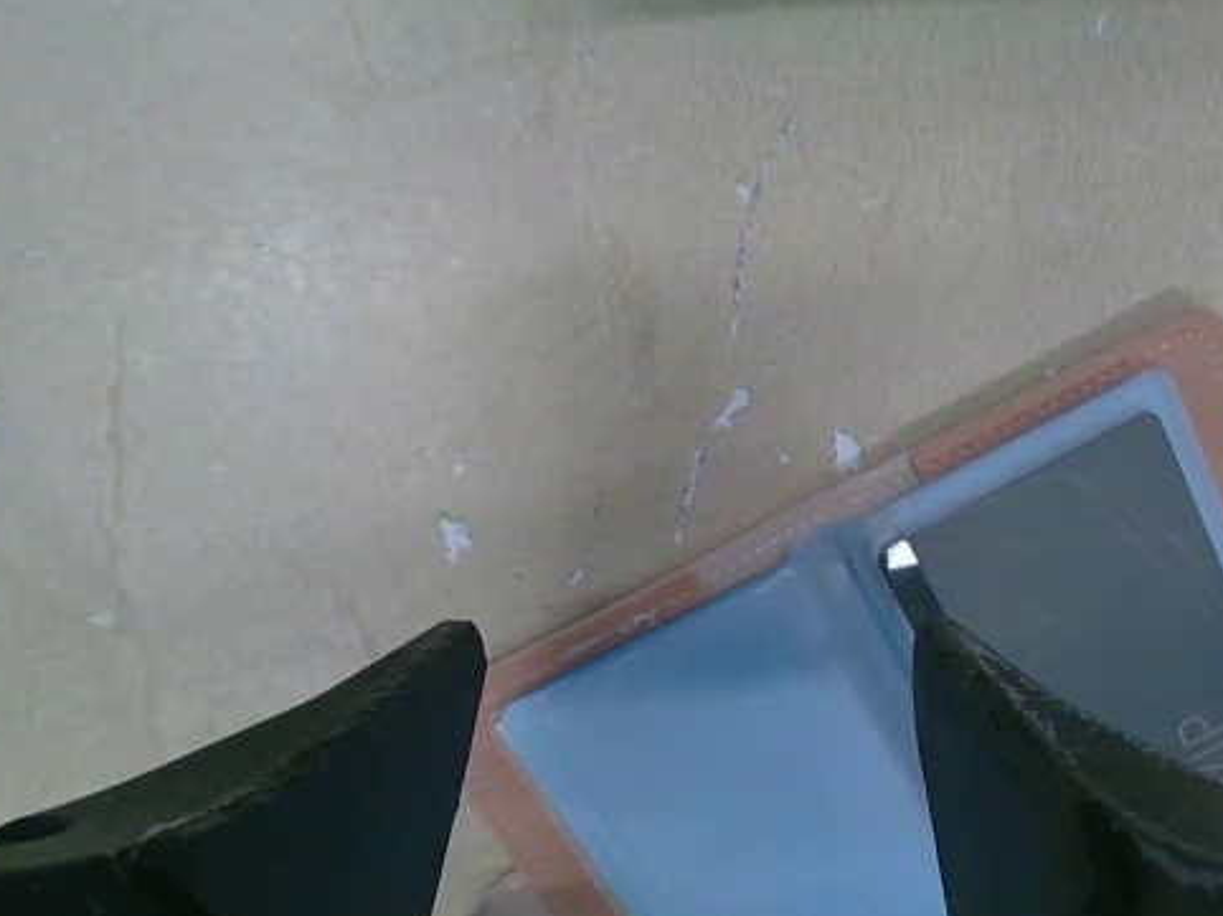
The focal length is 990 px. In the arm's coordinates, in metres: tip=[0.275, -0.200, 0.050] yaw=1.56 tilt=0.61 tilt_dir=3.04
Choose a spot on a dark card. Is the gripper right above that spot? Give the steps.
Dark card: pixel (1107, 595)
Spot straight below the gripper: (690, 572)
Error right in the image ≈ 0.074 m
Error up in the image ≈ -0.003 m
Image right, in the arm's axes = (cos(yaw), sin(yaw)) = (cos(1.56), sin(1.56)) = (0.011, 1.000)
Image up, in the arm's axes = (-sin(yaw), cos(yaw)) = (-1.000, 0.011)
Move = error right * image right + error up * image up = 0.074 * (0.011, 1.000) + (-0.003) * (-1.000, 0.011) = (0.004, 0.074) m
Goal = tip + move = (0.275, -0.200) + (0.004, 0.074) = (0.279, -0.126) m
Distance to move = sqrt(0.004^2 + 0.074^2) = 0.074 m
Lined up (within 0.02 m)? 0.074 >= 0.02, so no
